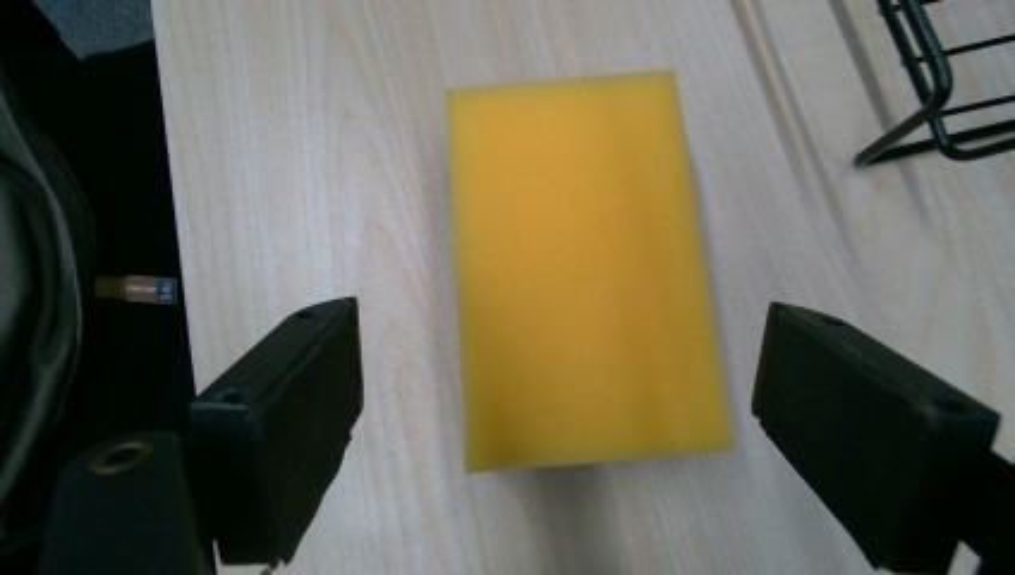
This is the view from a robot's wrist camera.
[request] Verify: width of the sponge at (x=587, y=271) > 4.4 centimetres?
[reply] yes
